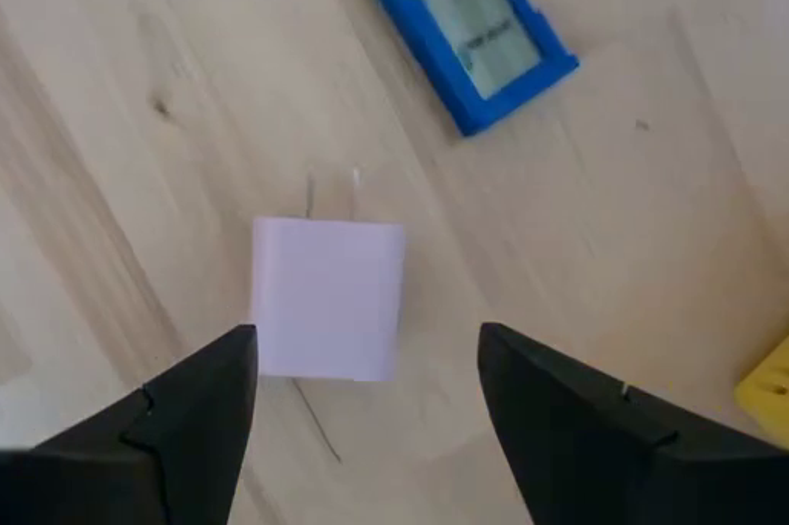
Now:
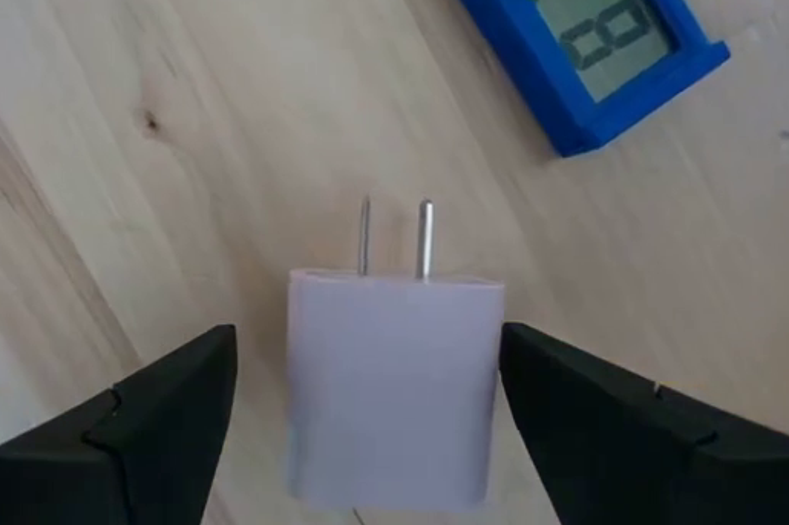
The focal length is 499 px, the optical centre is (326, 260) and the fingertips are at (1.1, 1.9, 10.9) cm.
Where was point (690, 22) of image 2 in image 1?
[552, 39]
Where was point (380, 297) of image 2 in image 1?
[318, 234]
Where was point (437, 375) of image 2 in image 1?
[353, 287]
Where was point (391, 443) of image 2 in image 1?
[321, 334]
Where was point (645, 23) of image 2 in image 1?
[521, 39]
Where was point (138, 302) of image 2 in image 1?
[151, 247]
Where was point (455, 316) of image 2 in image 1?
[366, 245]
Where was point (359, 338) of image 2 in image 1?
[299, 261]
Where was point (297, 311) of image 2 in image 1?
[259, 244]
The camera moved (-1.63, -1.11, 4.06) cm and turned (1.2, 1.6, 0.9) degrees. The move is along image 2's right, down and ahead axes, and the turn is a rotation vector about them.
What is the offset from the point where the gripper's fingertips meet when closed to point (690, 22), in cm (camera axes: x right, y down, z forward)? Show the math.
Match in image 1: (552, 39)
Lens distortion: small
Without the rotation = (552, 39) rotated by (-1.2, -1.6, -0.9) degrees = (530, 51)
Disparity in x = 530 - 690 = -160 px
Pixels from centre = 530 - 326 = 204 px
Depth = (focal length * move right - pixels from centre * move ahead) / disparity = (499 * (-1.63) - 204 * 4.06) / (-160) = (-813.37 - 828.24) / (-160) = -1641.61 / (-160) = 10.3 cm
Right of the camera = (x - centre x) * depth / focal length = (690 - 326) * 10.3 / 499 = 7.5 cm
Down from the camera = (y - centre y) * depth / focal length = (22 - 260) * 10.3 / 499 = -4.9 cm
Offset = (right, down, depth) - fingertips = (7.5, -4.9, 10.3) - (1.1, 1.9, 10.9) = (6.4, -6.8, -0.6) cm
Between the fingers? no
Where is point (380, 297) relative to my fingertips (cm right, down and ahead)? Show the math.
Match in image 1: (318, 234)
Lens distortion: small
Without the rotation = (318, 234) rotated by (-1.2, -1.6, -0.9) degrees = (304, 245)
Disparity in x = 304 - 380 = -76 px
Pixels from centre = 304 - 326 = -22 px
Depth = (focal length * move right - pixels from centre * move ahead) / disparity = (499 * (-1.63) - (-22) * 4.06) / (-76) = (-813.37 - (-89.32)) / (-76) = -724.05 / (-76) = 9.5 cm
Right of the camera = (x - centre x) * depth / focal length = (380 - 326) * 9.5 / 499 = 1.0 cm
Down from the camera = (y - centre y) * depth / focal length = (297 - 260) * 9.5 / 499 = 0.7 cm
Offset = (right, down, depth) - fingertips = (1.0, 0.7, 9.5) - (1.1, 1.9, 10.9) = (-0.1, -1.2, -1.4) cm
Between the fingers? maybe
